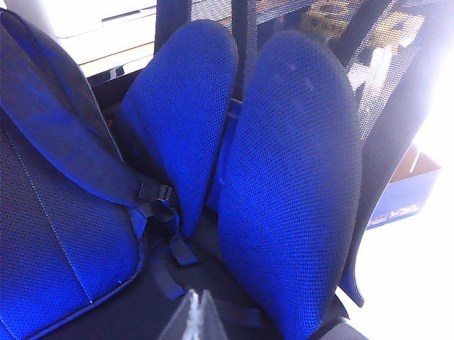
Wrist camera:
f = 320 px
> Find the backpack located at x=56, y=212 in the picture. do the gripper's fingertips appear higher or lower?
lower
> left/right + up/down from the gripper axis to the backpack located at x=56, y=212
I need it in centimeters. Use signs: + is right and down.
(-23.0, 19.5)
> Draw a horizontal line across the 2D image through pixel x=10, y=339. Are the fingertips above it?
yes
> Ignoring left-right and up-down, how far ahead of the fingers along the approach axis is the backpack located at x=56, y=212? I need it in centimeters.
27.2
